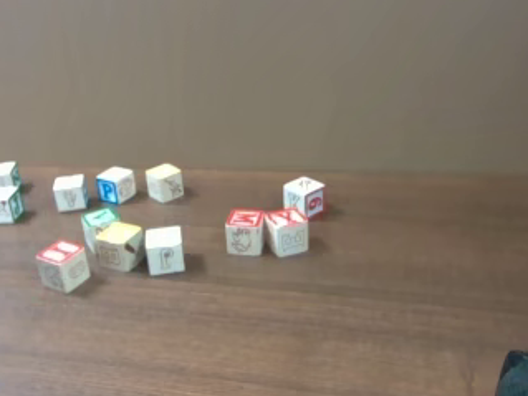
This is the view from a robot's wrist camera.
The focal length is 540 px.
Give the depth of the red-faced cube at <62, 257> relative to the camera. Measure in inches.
17 inches
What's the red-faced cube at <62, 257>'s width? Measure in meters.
0.04 meters
